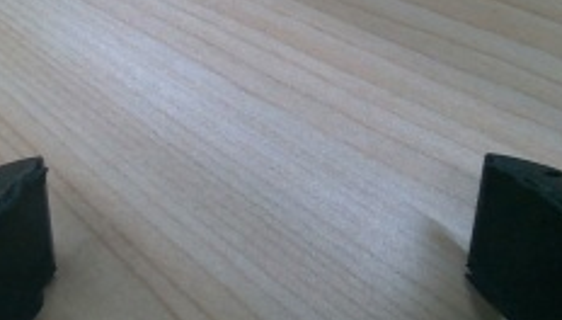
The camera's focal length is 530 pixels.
depth check: the spot at (257,83) vs the spot at (112,289), which is farther
=> The spot at (257,83)
depth check: the spot at (139,54) vs the spot at (127,267), which is farther
=> The spot at (139,54)
Would you say the spot at (224,156) sits under 20 cm away from the camera? Answer yes or no.
=> Yes
